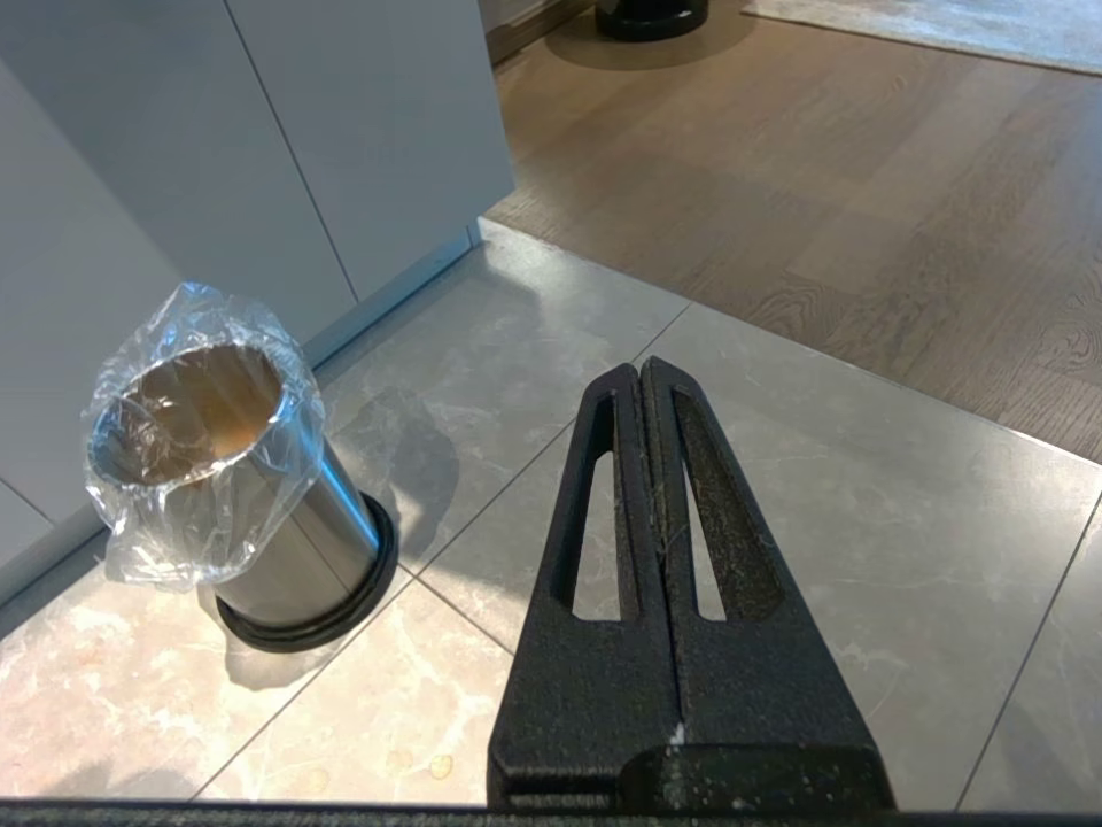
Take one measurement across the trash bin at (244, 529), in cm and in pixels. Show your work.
True size ≈ 35.7 cm
Edges: (152, 363), (310, 647)
Size in the image = √((310 − 152)² + (647 − 363)²) = 325 px
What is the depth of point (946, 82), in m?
1.493
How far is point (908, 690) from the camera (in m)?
0.735
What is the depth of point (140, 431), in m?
0.746
